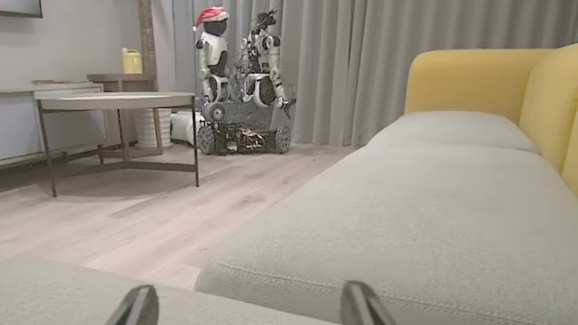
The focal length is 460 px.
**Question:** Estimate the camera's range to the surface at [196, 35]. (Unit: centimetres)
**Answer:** 382.7 centimetres

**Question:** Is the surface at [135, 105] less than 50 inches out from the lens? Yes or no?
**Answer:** No

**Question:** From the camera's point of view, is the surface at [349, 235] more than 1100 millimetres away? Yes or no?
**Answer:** No

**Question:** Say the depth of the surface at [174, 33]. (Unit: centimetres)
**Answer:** 416.7 centimetres

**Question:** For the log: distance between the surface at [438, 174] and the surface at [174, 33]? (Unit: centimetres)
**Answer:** 360.9 centimetres

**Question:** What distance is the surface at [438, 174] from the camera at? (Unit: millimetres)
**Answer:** 986 millimetres

